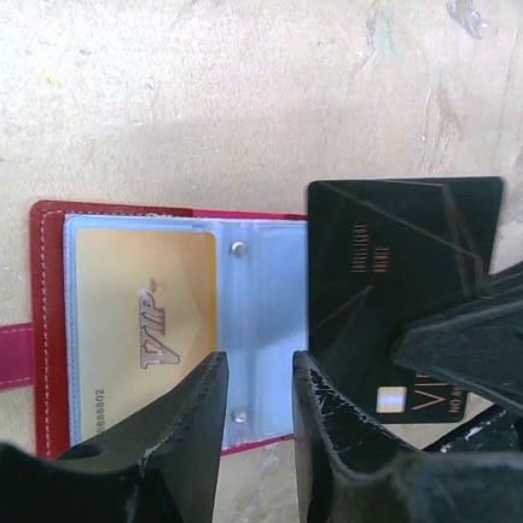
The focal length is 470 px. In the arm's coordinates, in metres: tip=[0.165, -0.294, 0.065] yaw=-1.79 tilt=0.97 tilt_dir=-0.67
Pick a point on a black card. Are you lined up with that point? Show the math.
Black card: at (400, 267)
Spot straight below the gripper: (201, 346)
Gap right in the image ≈ 0.028 m
Gap up in the image ≈ 0.029 m
Image right, in the arm's axes = (cos(yaw), sin(yaw)) = (cos(-1.79), sin(-1.79)) = (-0.217, -0.976)
Image up, in the arm's axes = (-sin(yaw), cos(yaw)) = (0.976, -0.217)
Move = gap right * image right + gap up * image up = 0.028 * (-0.217, -0.976) + 0.029 * (0.976, -0.217) = (0.022, -0.034) m
New position = tip + move = (0.165, -0.294) + (0.022, -0.034) = (0.187, -0.328) m
Distance to move = sqrt(0.022^2 + (-0.034)^2) = 0.040 m
Lined up (within 0.02 m)? 0.040 >= 0.02, so no
